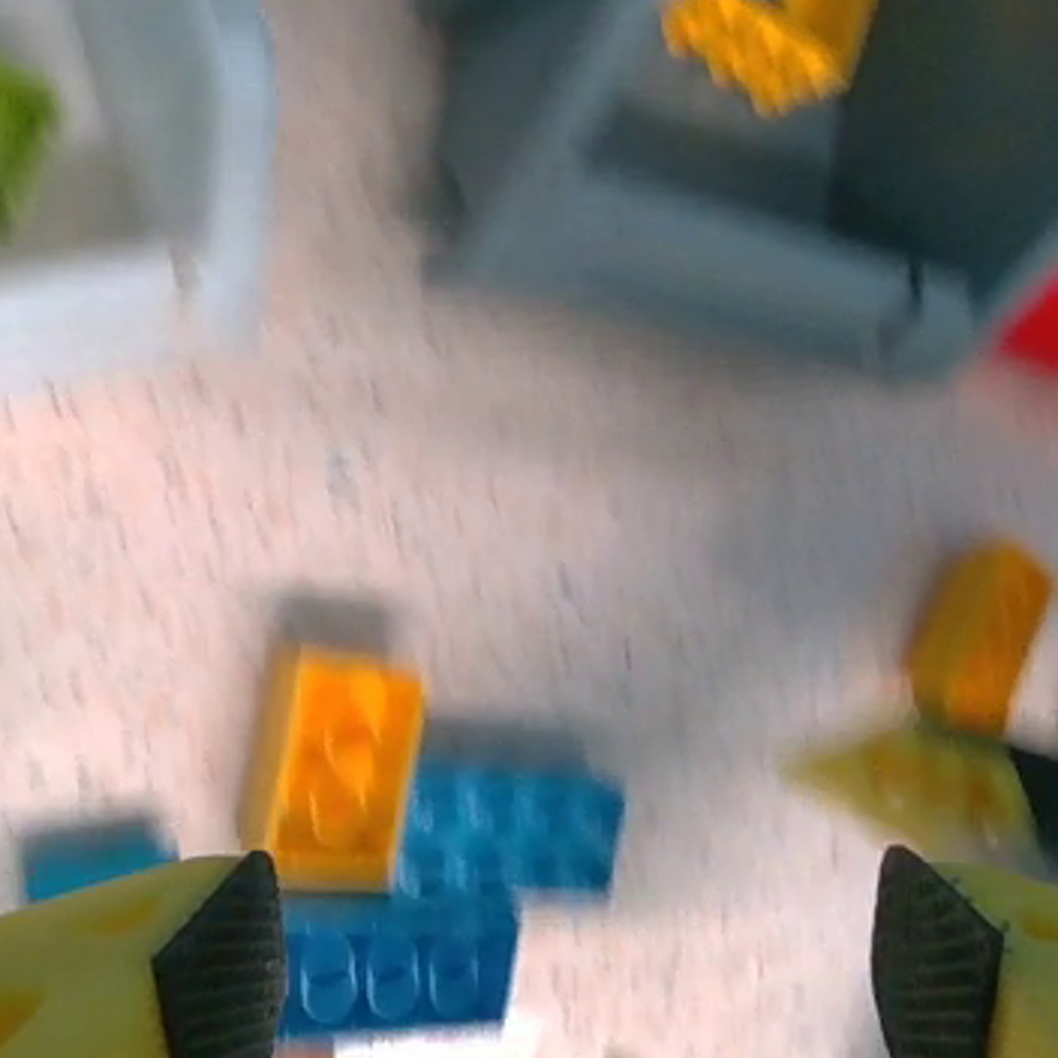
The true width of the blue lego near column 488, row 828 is 3.0 cm.
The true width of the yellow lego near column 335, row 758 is 3.6 cm.
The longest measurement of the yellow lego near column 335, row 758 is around 5.3 cm.
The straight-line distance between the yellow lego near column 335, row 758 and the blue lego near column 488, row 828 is 4.6 cm.
